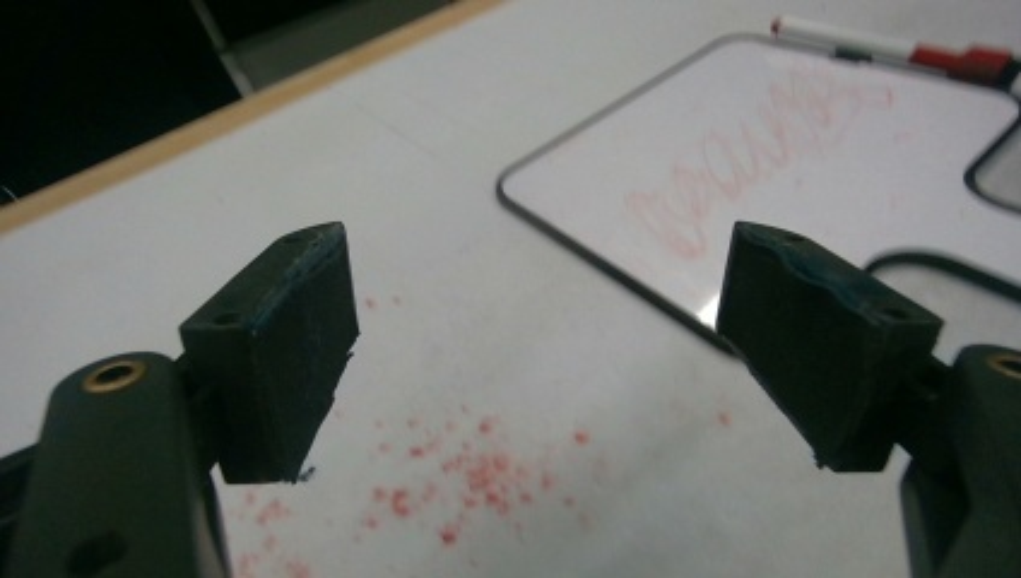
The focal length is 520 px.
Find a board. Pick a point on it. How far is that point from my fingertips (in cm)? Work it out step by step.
Where the fingertips would meet: at (533, 266), depth ≈ 10.8 cm
Board: at (771, 181), depth ≈ 22.7 cm
Ahead = object depth − fingertip depth = 22.7 − 10.8 = 11.9 cm
Right of the fingertips ≈ 10.9 cm
Down from the fingertips ≈ -4.2 cm
Straight-line distance = √(ahead² + right² + down²) = √(11.9² + 10.9² + (-4.2)²) = 16.7 cm
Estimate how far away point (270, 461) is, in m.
0.076
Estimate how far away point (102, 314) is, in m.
0.242
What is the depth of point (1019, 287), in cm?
17.2
